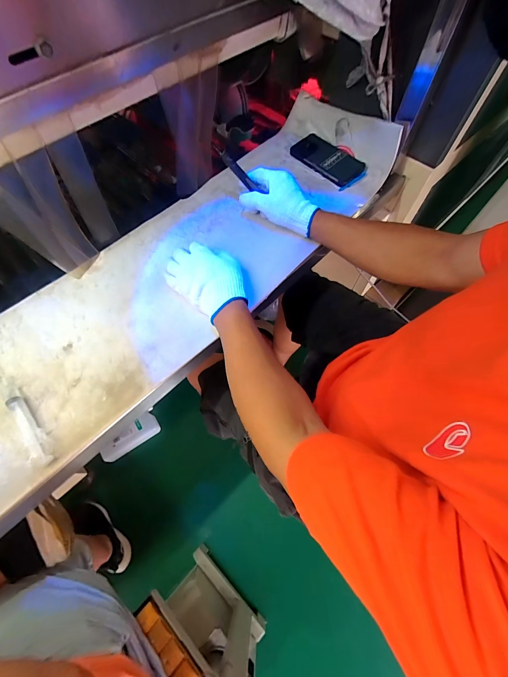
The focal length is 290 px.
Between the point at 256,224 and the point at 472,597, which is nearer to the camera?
the point at 472,597

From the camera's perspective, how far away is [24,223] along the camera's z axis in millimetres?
443

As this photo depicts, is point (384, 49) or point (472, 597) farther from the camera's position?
point (384, 49)

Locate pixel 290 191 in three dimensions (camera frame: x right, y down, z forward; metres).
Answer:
(0.066, -0.267, 0.523)

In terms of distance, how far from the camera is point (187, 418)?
1.179m

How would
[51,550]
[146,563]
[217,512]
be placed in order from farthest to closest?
[217,512] > [146,563] > [51,550]

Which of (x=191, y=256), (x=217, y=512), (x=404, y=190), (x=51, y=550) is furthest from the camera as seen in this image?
(x=217, y=512)

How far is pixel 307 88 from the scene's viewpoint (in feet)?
2.322

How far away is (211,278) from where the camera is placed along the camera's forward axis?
46.5cm

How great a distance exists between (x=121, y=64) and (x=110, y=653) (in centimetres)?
89.2

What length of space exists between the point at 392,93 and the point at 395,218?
282mm

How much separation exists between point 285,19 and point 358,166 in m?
0.290

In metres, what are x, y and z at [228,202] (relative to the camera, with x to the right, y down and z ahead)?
(-0.055, -0.296, 0.624)

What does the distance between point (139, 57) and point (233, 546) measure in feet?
4.347

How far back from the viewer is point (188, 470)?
1142mm

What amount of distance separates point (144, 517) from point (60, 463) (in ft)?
2.620

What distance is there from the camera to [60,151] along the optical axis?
1.471 ft

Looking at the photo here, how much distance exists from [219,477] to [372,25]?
1.303 meters

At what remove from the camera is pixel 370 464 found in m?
0.238

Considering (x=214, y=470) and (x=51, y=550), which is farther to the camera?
(x=214, y=470)

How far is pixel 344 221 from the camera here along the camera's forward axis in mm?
513

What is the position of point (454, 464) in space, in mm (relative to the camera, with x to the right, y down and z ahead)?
(142, 89, 204)

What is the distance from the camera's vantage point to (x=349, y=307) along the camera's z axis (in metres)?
0.651
